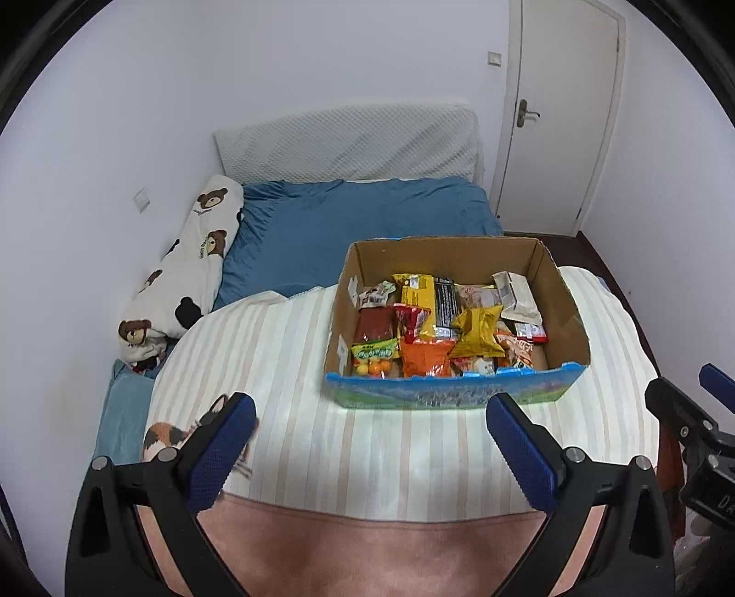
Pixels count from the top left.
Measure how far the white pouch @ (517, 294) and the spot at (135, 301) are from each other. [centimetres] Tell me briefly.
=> Straight line: 112.8 centimetres.
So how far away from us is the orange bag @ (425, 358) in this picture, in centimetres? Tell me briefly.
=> About 37.6 centimetres.
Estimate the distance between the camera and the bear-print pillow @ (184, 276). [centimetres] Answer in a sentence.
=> The camera is 92.2 centimetres from the bear-print pillow @ (184, 276).
